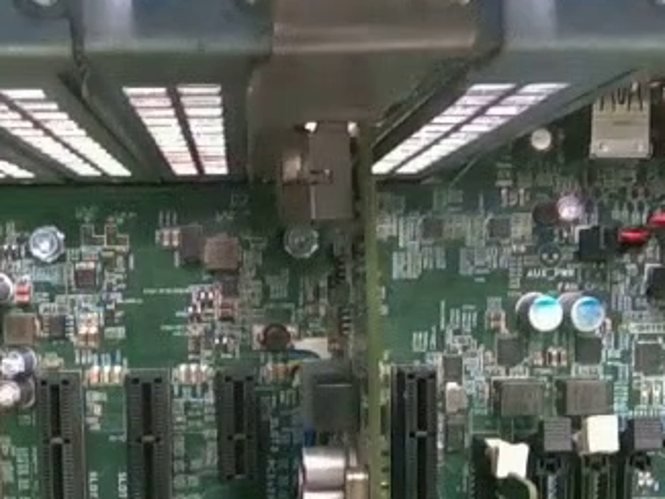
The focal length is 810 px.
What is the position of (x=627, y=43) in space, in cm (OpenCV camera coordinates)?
(2.9, -2.0, 8.4)

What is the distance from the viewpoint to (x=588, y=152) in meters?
0.185

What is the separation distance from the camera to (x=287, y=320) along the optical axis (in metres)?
0.188

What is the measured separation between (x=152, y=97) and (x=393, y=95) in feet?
0.096

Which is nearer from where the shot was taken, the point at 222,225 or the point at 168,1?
the point at 168,1

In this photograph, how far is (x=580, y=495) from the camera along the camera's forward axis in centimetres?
19.0

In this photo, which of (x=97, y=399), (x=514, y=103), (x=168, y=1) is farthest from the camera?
(x=97, y=399)

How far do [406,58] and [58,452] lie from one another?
0.133 metres

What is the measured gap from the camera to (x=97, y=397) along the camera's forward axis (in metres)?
0.182

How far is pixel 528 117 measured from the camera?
12.0 cm

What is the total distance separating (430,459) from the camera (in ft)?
0.605

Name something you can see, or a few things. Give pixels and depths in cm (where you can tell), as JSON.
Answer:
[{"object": "card", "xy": [365, 440]}, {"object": "green board", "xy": [168, 318], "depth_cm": 18.5}]

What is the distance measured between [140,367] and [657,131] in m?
0.127

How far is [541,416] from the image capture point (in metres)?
0.193

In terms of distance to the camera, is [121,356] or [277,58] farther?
[121,356]

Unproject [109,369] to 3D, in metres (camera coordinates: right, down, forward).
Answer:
(-0.052, 0.028, 0.182)

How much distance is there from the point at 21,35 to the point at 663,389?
0.562ft

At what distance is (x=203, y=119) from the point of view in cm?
11.5
